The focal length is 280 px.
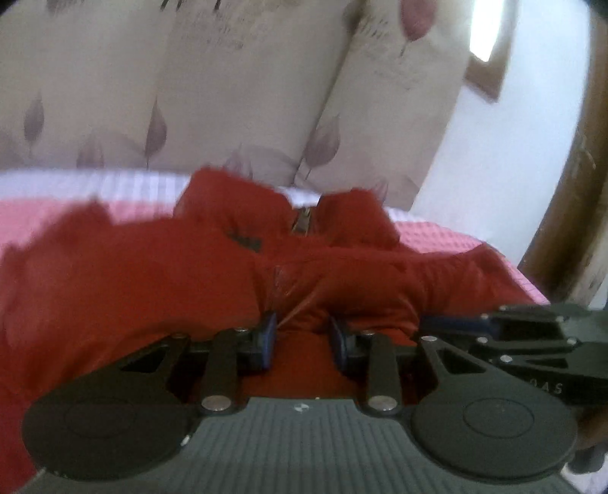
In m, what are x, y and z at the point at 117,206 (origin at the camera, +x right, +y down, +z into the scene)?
(-0.229, -0.061, 0.303)

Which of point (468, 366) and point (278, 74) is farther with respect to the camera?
point (278, 74)

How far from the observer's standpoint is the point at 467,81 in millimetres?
380

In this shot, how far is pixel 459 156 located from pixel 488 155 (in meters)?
0.10

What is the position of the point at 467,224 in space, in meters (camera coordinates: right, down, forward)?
(0.392, -0.070, 0.578)

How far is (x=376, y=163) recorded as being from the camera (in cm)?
43.5

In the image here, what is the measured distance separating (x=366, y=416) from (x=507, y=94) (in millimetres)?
667

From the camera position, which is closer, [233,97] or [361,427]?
[361,427]

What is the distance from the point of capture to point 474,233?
0.60 meters

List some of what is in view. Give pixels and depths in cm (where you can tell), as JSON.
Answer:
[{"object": "large red garment", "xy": [152, 273]}, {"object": "beige curtain", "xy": [228, 95], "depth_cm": 32.4}, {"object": "zipper", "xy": [302, 224]}, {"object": "pink checked bed cover", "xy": [448, 235]}]

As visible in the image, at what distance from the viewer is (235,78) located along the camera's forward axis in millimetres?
308

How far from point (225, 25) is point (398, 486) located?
39.3 cm

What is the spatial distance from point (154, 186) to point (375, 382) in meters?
0.39

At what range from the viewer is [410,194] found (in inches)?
19.26

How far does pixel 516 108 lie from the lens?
0.43 meters

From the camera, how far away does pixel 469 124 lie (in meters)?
0.44

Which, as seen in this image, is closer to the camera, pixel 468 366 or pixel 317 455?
pixel 317 455

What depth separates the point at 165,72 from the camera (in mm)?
272
